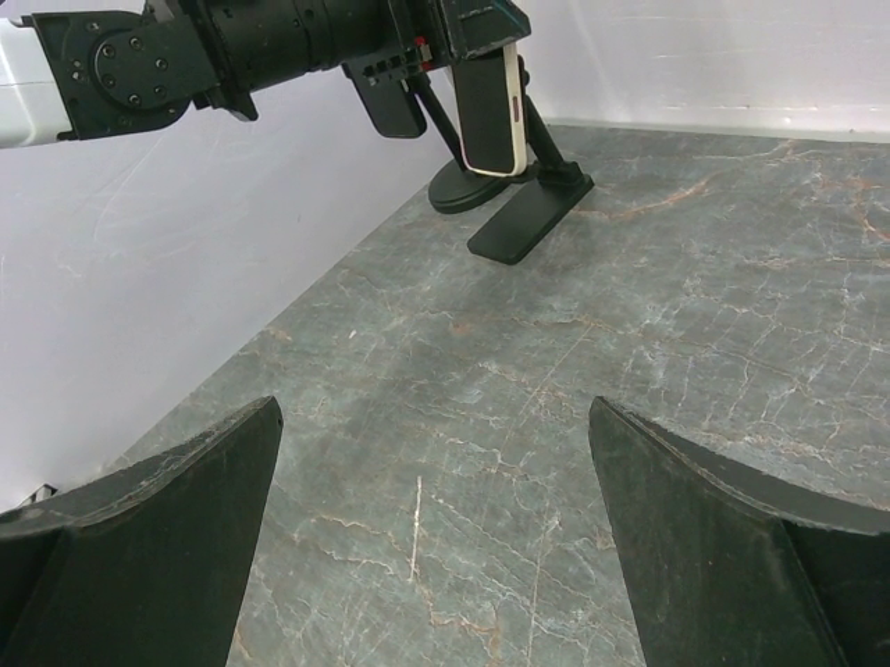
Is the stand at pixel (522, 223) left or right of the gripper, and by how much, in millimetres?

right by 76

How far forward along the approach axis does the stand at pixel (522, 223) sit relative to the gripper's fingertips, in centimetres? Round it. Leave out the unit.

31

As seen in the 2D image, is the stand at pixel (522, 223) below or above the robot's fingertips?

above

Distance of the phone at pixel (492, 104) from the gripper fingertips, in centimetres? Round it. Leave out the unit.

35

